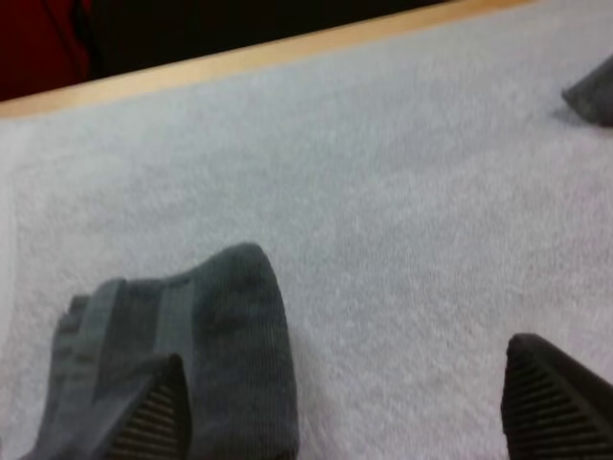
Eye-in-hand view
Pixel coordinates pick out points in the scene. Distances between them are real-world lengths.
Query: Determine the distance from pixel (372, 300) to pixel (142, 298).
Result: 0.153 m.
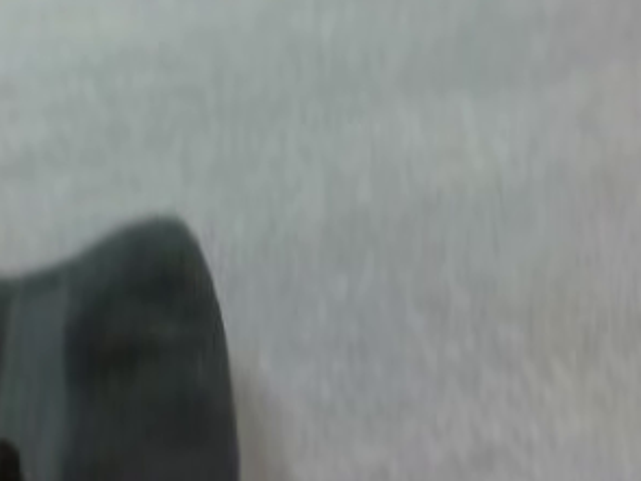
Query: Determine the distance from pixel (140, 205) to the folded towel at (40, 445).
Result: 0.153 m.
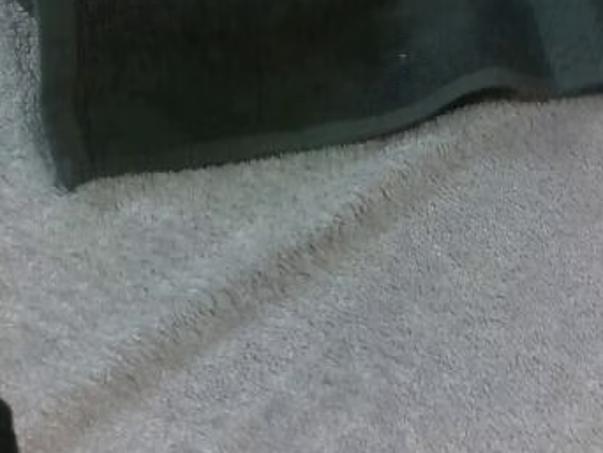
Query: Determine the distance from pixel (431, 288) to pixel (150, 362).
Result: 0.102 m.
